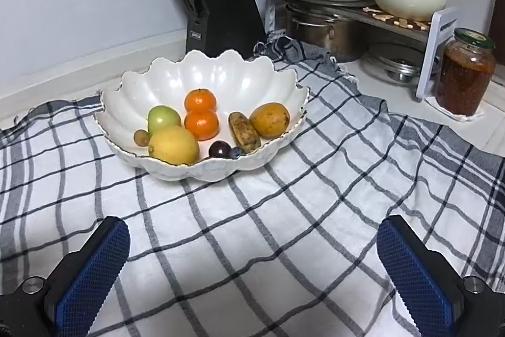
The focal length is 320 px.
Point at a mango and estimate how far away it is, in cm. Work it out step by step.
Location: (270, 120)
Endpoints: (255, 130), (287, 109)
Size in pixels = sqrt((287 - 255)^2 + (130 - 109)^2) = 38 px
Physical size ≈ 4.7 cm
Distance = focal length * physical size / size in pixels = 320 * 4.7 / 38 = 39.6 cm
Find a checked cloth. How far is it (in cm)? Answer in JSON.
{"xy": [248, 262], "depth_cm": 27.7}
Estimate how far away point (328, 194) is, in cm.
35.0
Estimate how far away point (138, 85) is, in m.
0.474
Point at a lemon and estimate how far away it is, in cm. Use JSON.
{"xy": [173, 145], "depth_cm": 33.3}
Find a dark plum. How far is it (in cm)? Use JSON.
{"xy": [220, 149], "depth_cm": 37.7}
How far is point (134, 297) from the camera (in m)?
0.241
